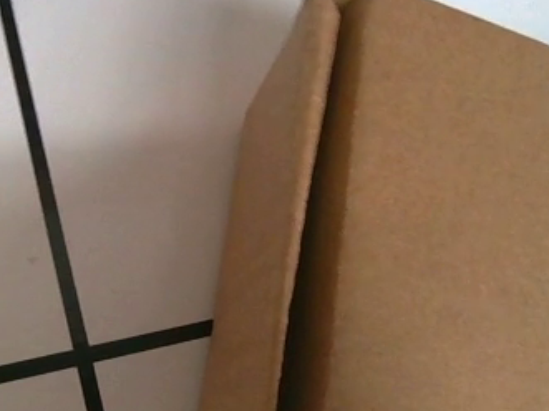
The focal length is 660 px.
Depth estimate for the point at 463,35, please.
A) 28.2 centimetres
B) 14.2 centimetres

B

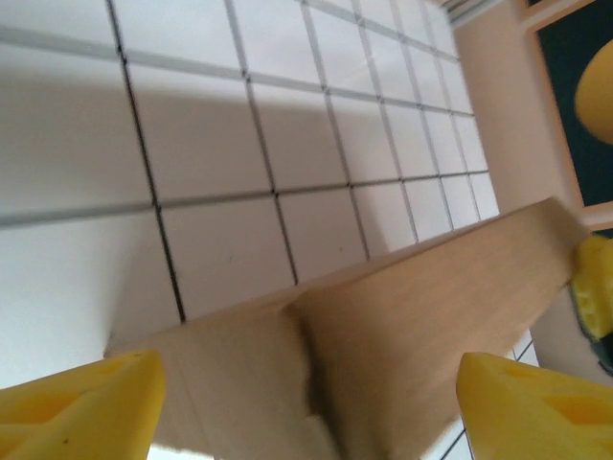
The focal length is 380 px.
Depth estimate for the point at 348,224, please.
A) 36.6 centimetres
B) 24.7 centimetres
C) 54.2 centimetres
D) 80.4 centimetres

A

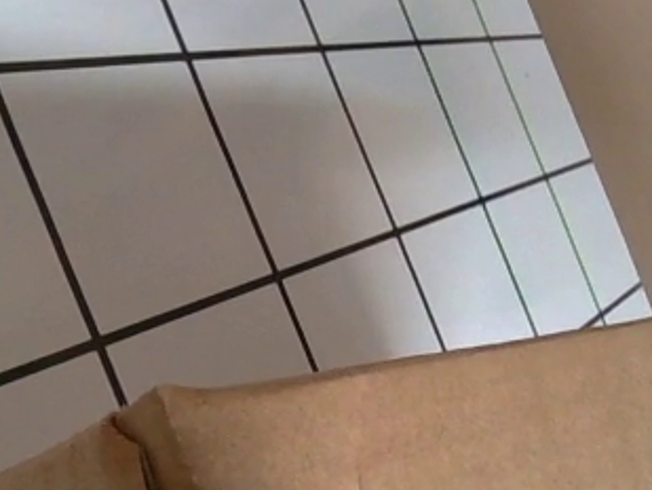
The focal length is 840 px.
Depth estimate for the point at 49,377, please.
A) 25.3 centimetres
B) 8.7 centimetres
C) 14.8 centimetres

A

